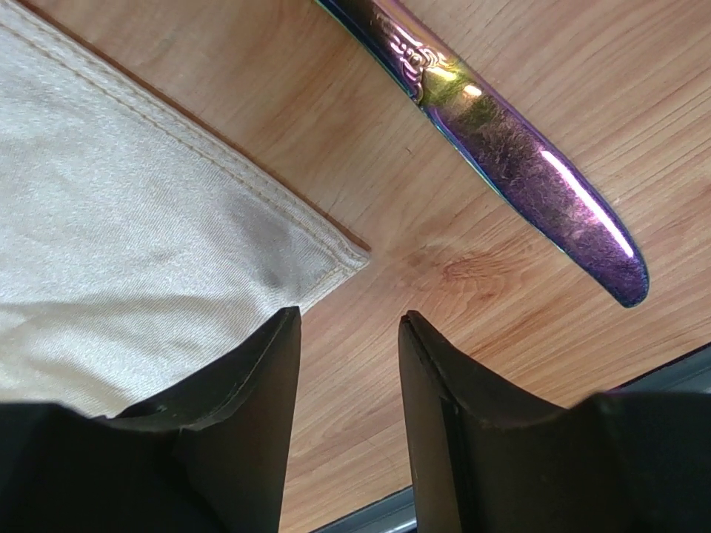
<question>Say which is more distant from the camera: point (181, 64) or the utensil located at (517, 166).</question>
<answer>utensil located at (517, 166)</answer>
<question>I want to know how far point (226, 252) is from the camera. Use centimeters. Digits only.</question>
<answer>14.4</answer>
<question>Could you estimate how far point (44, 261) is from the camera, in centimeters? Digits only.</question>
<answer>14.1</answer>
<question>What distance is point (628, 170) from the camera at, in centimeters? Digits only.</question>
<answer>13.6</answer>
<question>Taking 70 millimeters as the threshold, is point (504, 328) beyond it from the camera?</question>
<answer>Yes.</answer>
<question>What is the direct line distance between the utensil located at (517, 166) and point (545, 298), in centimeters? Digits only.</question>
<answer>6.1</answer>
